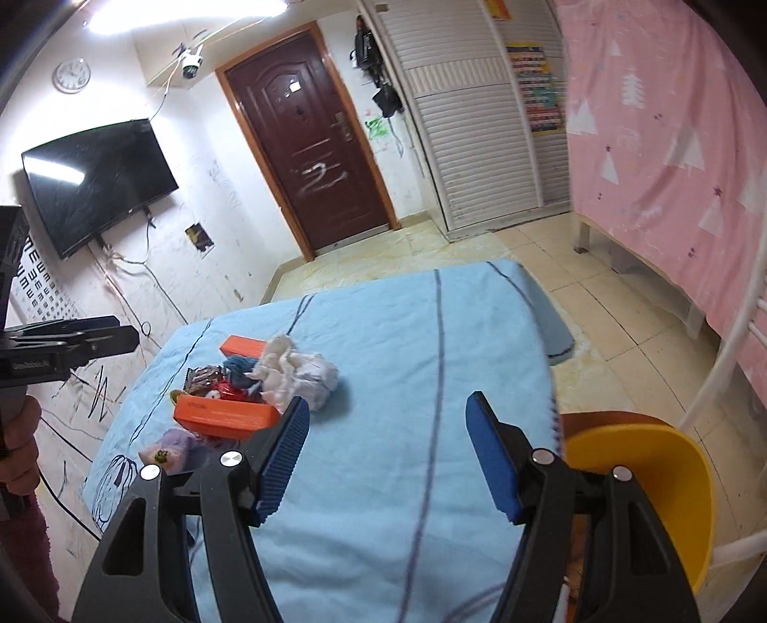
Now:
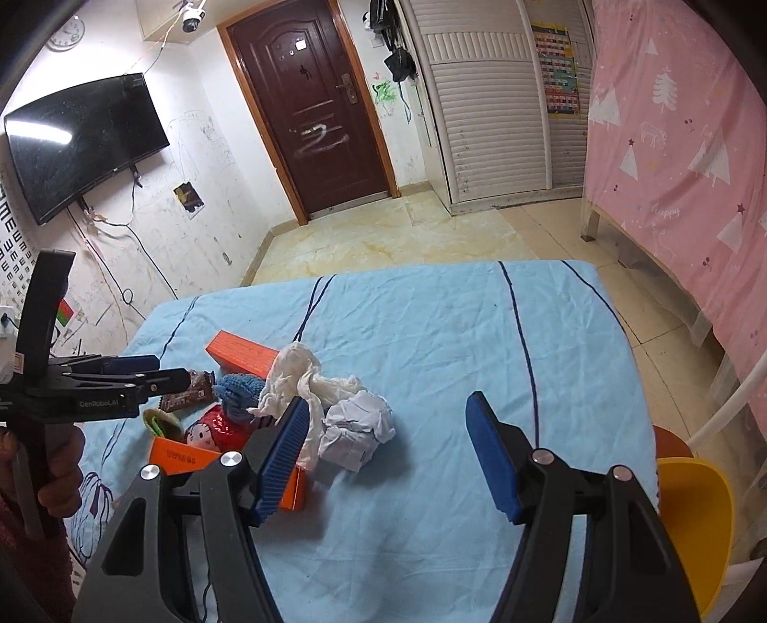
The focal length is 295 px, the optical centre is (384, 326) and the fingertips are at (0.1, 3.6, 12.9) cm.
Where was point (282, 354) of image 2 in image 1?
[270, 341]
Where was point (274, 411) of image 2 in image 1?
[263, 377]
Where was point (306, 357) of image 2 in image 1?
[286, 342]
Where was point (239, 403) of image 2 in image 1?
[240, 372]
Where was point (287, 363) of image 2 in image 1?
[274, 346]
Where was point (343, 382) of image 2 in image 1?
[310, 356]
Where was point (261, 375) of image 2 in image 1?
[257, 356]
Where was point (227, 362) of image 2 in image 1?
[234, 353]
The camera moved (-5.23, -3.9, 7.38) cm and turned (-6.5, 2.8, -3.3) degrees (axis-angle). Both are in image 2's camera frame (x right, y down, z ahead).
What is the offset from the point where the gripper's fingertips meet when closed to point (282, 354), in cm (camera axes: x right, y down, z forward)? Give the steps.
Same point in image 1: (270, 341)
Lens distortion: small
Corrected for the turn = (270, 341) rotated by (6.5, -2.8, 3.3) degrees = (253, 300)
Shift in y = 300 − 354 = -54 px
Pixels from centre = 300 − 326 = -26 px
Depth = (focal length × move down − pixels from centre × move ahead) / shift = (295 × (-3.9) − (-26) × 7.38) / (-54) = (-1150.5 − (-191.88)) / (-54) = -958.62 / (-54) = 17.8 cm
Right of the camera ≈ -6.4 cm
Down from the camera ≈ 1.7 cm
From the fingertips = (right, down, depth) − fingertips = (-6.4, 1.7, 17.8) − (0.1, 3.6, 12.9) = (-6.5, -1.9, 4.9) cm
Between the fingers? no
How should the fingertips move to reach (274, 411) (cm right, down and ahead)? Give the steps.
Same point in image 1: (263, 377)
Lens distortion: small
Corrected for the turn = (263, 377) rotated by (6.5, -2.8, 3.3) degrees = (246, 336)
Shift in y = 336 − 411 = -75 px
Pixels from centre = 336 − 326 = 10 px
Depth = (focal length × move down − pixels from centre × move ahead) / shift = (295 × (-3.9) − 10 × 7.38) / (-75) = (-1150.5 − 73.8) / (-75) = -1224.3 / (-75) = 16.3 cm
Right of the camera ≈ -6.6 cm
Down from the camera ≈ 5.1 cm
From the fingertips = (right, down, depth) − fingertips = (-6.6, 5.1, 16.3) − (0.1, 3.6, 12.9) = (-6.7, 1.5, 3.4) cm
Between the fingers? no
